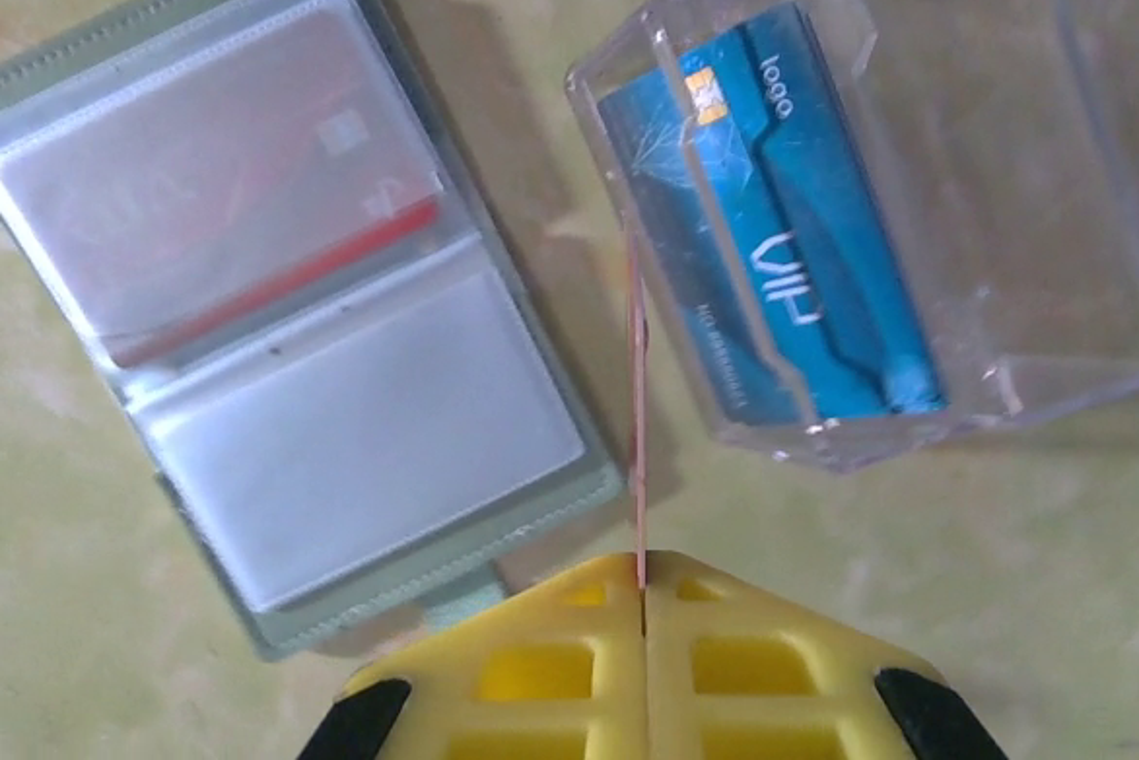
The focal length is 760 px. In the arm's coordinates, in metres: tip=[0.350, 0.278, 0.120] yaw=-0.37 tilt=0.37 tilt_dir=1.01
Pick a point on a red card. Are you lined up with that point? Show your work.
Red card: pixel (212, 197)
Spot straight below the gripper: (608, 406)
Offset right in the image ≈ -0.093 m
Offset up in the image ≈ 0.056 m
Image right, in the arm's axes = (cos(yaw), sin(yaw)) = (cos(-0.37), sin(-0.37)) = (0.932, -0.362)
Image up, in the arm's axes = (-sin(yaw), cos(yaw)) = (0.362, 0.932)
Move = offset right × image right + offset up × image up = -0.093 × (0.932, -0.362) + 0.056 × (0.362, 0.932) = (-0.066, 0.086) m
Goal = tip + move = (0.350, 0.278) + (-0.066, 0.086) = (0.284, 0.364) m
Length of the move = √((-0.066)² + 0.086²) = 0.108 m
Lined up (within 0.02 m)? 0.108 ≥ 0.02, so no
